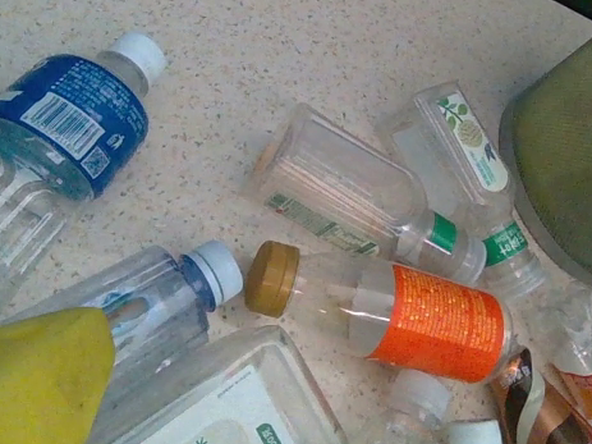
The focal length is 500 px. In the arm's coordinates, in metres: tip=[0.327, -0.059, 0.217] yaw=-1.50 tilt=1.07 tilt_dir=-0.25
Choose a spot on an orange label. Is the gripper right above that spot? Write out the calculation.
Orange label: pixel (445, 329)
Going straight down, the gripper lands at: (169, 386)
Error right in the picture ≈ 0.143 m
Error up in the picture ≈ 0.035 m
Picture right, in the arm's axes = (cos(yaw), sin(yaw)) = (cos(-1.50), sin(-1.50)) = (0.071, -0.997)
Picture up, in the arm's axes = (-sin(yaw), cos(yaw)) = (0.997, 0.071)
Move = error right * picture right + error up * picture up = 0.143 * (0.071, -0.997) + 0.035 * (0.997, 0.071) = (0.045, -0.140) m
Target = tip + move = (0.327, -0.059) + (0.045, -0.140) = (0.372, -0.199) m
Length of the move = sqrt(0.045^2 + (-0.140)^2) = 0.147 m
Lined up (within 0.02 m)? 0.147 >= 0.02, so no
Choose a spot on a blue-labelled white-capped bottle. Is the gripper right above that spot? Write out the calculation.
Blue-labelled white-capped bottle: pixel (50, 141)
Going straight down, the gripper lands at: (169, 386)
Error right in the picture ≈ -0.073 m
Error up in the picture ≈ 0.093 m
Picture right, in the arm's axes = (cos(yaw), sin(yaw)) = (cos(-1.50), sin(-1.50)) = (0.071, -0.997)
Picture up, in the arm's axes = (-sin(yaw), cos(yaw)) = (0.997, 0.071)
Move = error right * picture right + error up * picture up = -0.073 * (0.071, -0.997) + 0.093 * (0.997, 0.071) = (0.088, 0.079) m
Target = tip + move = (0.327, -0.059) + (0.088, 0.079) = (0.415, 0.020) m
Length of the move = sqrt(0.088^2 + 0.079^2) = 0.118 m
Lined up (within 0.02 m)? 0.118 >= 0.02, so no
